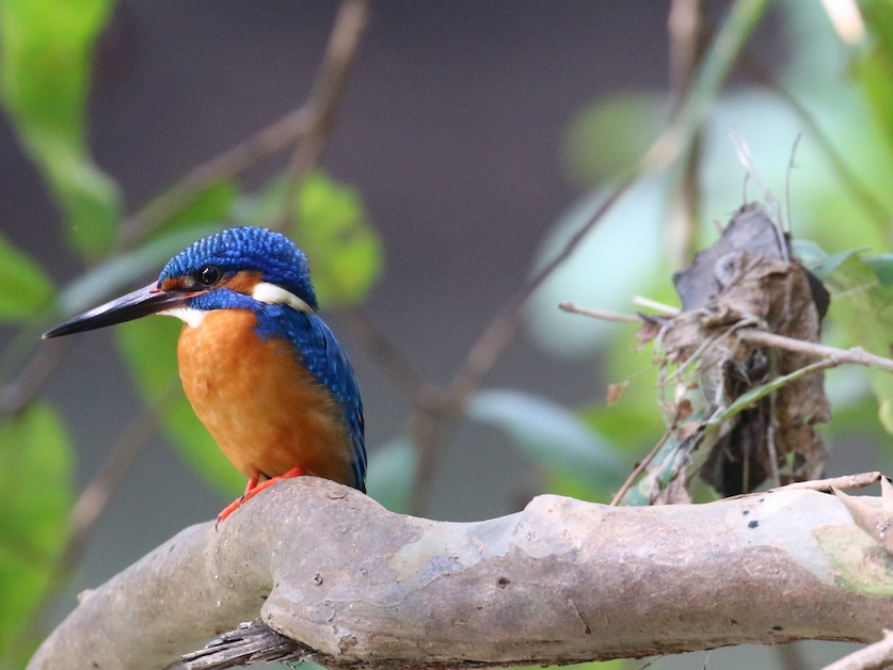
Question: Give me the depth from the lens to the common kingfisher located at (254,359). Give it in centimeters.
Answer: Around 49.3cm.

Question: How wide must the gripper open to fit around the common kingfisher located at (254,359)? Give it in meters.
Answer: I'd put it at 0.040m.

